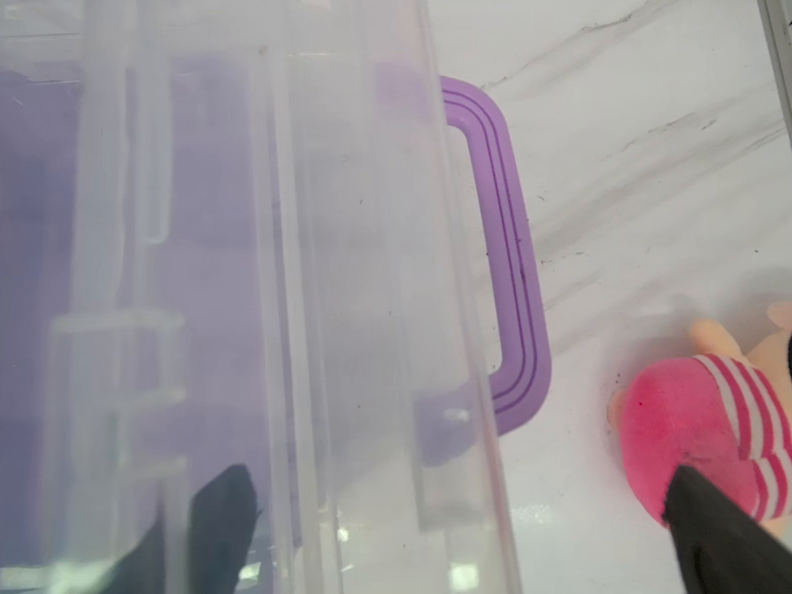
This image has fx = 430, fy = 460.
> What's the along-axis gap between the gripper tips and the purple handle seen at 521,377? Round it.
~3 in
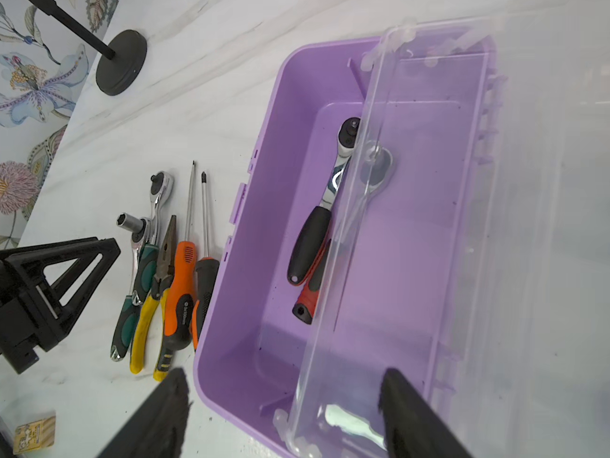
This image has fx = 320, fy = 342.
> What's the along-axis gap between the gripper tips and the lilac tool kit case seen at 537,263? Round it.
~4 in
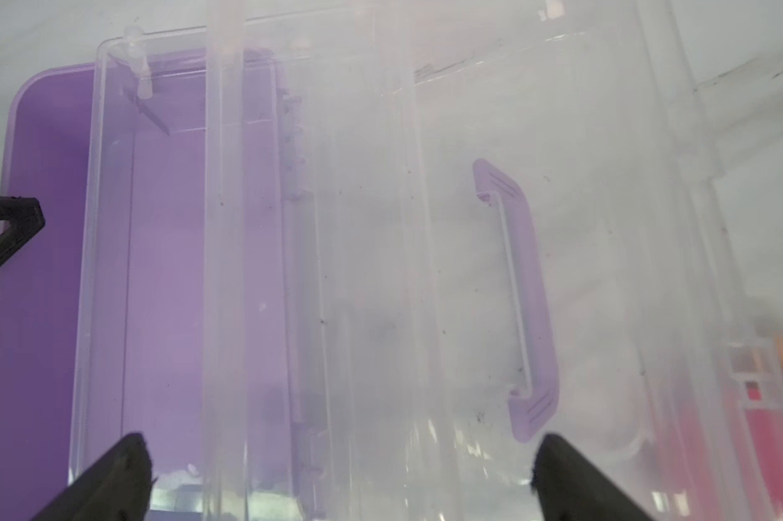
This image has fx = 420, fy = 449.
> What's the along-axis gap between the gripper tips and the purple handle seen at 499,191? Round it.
~7 in
